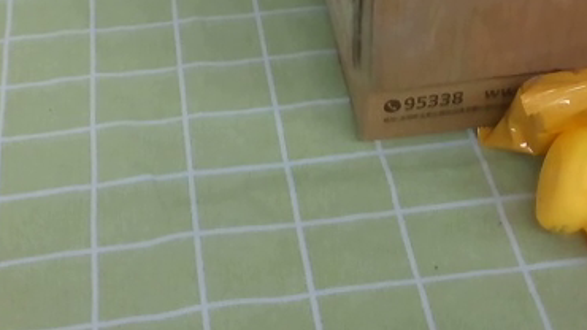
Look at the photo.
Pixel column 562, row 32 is 69 millimeters above the table.
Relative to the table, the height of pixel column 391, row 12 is 90 millimeters.
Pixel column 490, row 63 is 53 millimeters above the table.
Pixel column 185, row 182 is 0 millimeters above the table.
